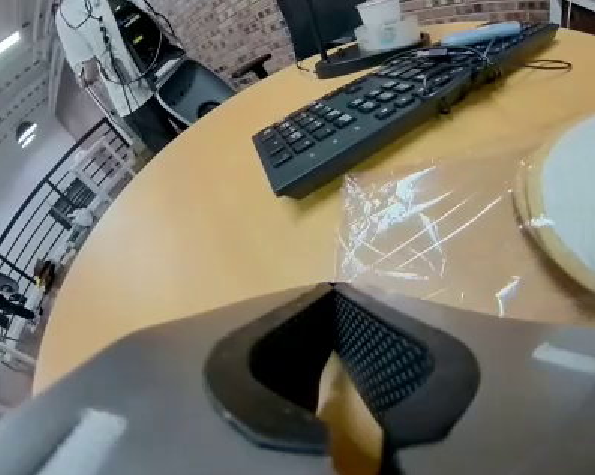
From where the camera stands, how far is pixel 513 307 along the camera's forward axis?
3.34 inches

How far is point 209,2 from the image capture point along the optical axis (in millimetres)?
1083

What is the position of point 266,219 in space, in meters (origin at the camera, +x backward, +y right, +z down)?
(-0.177, -0.024, -0.013)

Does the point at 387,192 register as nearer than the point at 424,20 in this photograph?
Yes

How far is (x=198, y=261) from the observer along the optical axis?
0.616ft

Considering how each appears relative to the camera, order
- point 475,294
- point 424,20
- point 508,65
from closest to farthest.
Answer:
point 475,294
point 508,65
point 424,20

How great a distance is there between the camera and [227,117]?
385 millimetres

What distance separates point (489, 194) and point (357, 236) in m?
0.08

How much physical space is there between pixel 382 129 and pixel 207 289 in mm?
170

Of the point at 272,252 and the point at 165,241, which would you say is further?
the point at 165,241

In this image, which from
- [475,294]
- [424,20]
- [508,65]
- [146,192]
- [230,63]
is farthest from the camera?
[230,63]

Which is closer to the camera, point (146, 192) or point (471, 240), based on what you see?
point (471, 240)

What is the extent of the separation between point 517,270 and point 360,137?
121 millimetres

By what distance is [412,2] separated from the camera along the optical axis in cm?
69.2

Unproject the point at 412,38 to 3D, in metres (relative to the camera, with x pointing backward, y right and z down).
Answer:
(-0.232, 0.176, -0.304)

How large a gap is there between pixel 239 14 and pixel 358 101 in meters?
1.81

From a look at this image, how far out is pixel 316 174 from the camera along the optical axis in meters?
0.14

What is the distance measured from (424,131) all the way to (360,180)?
7.3 centimetres

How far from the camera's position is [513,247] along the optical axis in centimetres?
8.3

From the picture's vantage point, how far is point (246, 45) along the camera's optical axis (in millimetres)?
1340

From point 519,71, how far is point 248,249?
0.33 m

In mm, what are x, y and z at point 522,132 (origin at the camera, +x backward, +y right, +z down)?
(-105, 165, -67)

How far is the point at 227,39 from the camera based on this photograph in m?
1.34
